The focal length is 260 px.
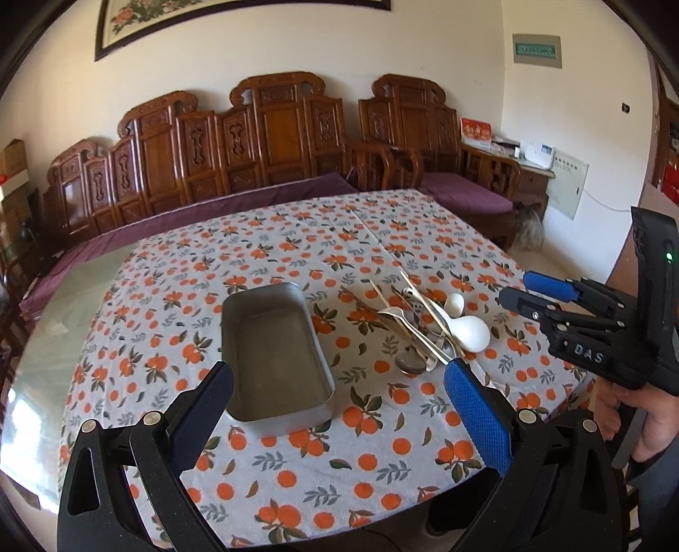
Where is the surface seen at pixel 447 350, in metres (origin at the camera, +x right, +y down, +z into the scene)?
(0.160, 0.090, 0.354)

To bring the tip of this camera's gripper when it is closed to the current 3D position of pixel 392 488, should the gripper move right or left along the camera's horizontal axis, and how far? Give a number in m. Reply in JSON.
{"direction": "right", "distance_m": 0.056}

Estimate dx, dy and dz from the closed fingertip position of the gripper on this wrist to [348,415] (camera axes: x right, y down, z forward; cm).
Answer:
(1.1, 11.6, 15.5)

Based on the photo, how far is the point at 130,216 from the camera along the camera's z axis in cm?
111.7

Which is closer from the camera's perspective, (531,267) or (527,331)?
(527,331)

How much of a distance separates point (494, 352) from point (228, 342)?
15.53 inches

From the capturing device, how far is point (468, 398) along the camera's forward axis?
8.9 centimetres

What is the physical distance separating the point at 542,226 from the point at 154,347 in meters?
2.22

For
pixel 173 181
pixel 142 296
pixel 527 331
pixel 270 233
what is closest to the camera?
pixel 527 331

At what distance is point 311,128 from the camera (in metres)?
1.22

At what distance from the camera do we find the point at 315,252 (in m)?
0.56

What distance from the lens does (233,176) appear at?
48.51 inches

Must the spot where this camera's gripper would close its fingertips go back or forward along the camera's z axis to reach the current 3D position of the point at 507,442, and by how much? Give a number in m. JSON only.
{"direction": "back", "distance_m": 0.072}

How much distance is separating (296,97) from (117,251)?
1.16 meters

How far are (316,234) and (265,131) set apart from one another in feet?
3.16

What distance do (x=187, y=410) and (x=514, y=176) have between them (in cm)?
157.2

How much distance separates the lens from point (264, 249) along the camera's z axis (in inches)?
22.54

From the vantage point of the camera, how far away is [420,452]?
0.24 m

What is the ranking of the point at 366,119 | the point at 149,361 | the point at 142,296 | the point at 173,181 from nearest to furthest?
the point at 149,361 → the point at 142,296 → the point at 173,181 → the point at 366,119

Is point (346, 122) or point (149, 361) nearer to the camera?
point (149, 361)

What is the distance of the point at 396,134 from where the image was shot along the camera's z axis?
1.34m

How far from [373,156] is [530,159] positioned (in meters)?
1.35

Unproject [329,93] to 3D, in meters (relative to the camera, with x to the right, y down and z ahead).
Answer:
(-0.058, -1.122, 1.190)

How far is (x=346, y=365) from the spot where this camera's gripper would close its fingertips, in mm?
223

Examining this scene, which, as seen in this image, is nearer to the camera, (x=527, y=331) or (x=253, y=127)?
(x=527, y=331)

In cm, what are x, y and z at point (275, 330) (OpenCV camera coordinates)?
(-9.8, 6.3, 38.8)

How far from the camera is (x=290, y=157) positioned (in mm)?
1270
